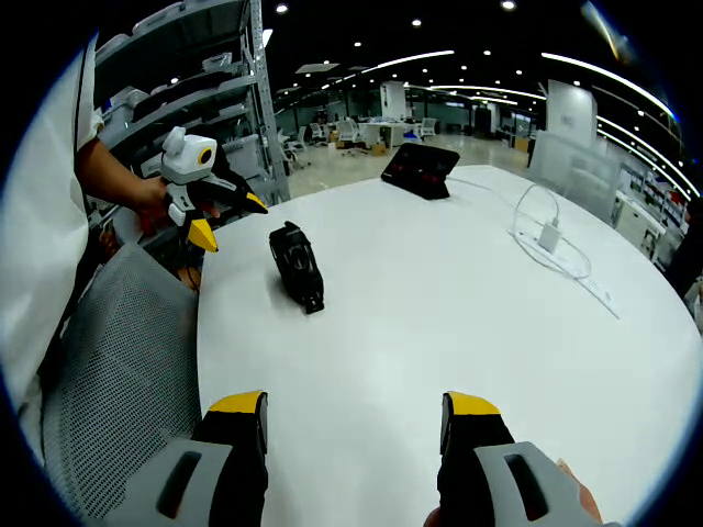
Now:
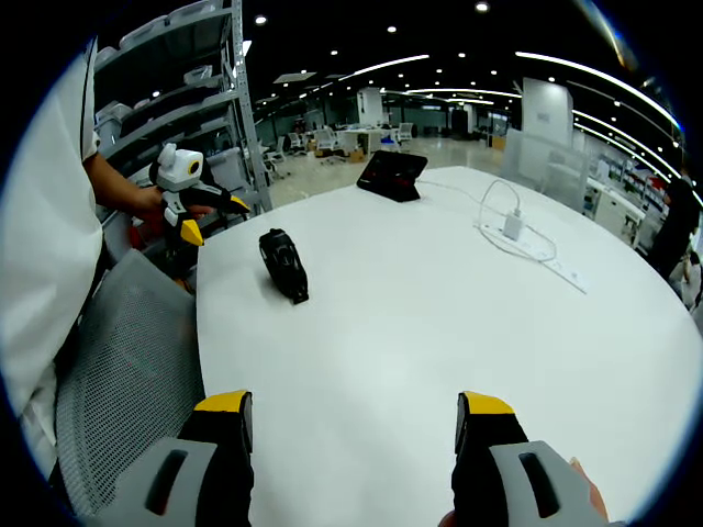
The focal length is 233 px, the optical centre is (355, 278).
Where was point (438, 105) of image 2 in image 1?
[462, 103]
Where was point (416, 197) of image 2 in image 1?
[446, 195]
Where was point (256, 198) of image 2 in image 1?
[274, 187]
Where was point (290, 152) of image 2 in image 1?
[311, 142]
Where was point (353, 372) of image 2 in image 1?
[371, 403]
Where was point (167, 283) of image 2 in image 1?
[168, 280]
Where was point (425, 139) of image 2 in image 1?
[448, 136]
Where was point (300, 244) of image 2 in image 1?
[315, 242]
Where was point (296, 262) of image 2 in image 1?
[310, 265]
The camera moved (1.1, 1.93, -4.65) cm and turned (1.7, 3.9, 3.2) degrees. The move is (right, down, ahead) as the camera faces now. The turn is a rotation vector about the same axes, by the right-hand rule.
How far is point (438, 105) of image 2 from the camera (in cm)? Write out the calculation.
Match in image 1: (462, 103)
Lens distortion: too large to triangulate
Depth by eye ≈ 455.4 cm
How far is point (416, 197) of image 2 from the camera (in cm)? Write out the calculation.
Match in image 1: (446, 195)
Lens distortion: too large to triangulate
Depth by eye ≈ 59.5 cm
